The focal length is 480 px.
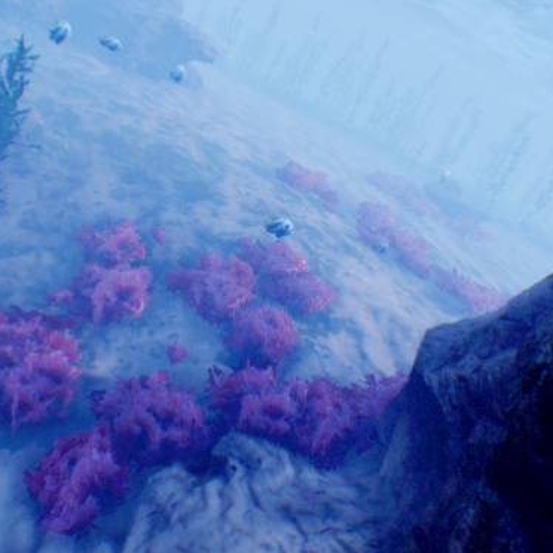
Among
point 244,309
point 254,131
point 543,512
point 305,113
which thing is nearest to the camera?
point 543,512

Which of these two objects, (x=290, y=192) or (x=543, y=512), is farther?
(x=290, y=192)

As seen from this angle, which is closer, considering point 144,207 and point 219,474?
point 219,474

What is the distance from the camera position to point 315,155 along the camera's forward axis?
79.7 ft

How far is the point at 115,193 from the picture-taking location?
445 inches

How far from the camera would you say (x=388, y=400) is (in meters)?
6.74

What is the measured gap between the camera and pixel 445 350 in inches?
223

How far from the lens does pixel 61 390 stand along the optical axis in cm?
682

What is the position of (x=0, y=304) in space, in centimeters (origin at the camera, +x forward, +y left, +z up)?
(800, 449, -38)

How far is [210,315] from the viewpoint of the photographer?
902 cm

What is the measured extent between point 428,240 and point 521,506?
1772cm

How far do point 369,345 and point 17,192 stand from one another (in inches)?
313

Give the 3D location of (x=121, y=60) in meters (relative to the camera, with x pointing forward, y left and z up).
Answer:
(20.45, 7.08, 9.90)

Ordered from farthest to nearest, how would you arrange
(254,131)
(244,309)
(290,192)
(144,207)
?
(254,131), (290,192), (144,207), (244,309)

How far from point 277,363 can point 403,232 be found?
8805 millimetres

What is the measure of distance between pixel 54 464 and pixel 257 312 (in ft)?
12.7

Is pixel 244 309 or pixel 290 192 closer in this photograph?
pixel 244 309

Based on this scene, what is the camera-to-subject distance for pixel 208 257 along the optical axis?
10.2 m

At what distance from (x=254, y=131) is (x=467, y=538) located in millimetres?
21471

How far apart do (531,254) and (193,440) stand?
90.6 feet

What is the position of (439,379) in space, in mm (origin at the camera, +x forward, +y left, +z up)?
(5064, -1665, -1006)

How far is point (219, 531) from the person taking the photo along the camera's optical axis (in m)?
5.02

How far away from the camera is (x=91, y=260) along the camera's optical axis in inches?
355
